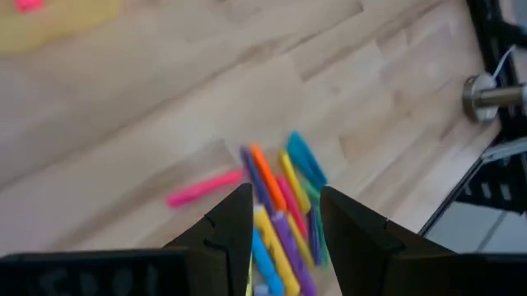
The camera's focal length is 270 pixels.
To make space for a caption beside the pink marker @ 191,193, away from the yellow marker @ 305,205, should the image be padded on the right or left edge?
left

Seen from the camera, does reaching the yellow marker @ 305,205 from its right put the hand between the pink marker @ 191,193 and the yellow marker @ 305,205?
no

